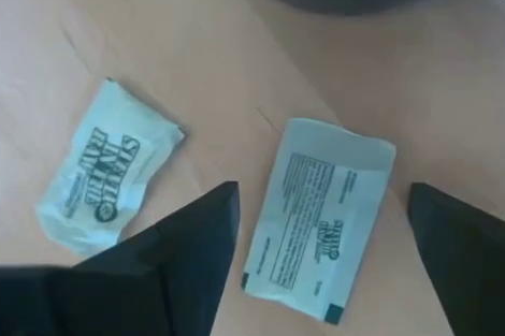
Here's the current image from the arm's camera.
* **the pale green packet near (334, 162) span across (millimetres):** 35
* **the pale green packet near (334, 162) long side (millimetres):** 61
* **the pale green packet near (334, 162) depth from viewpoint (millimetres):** 110
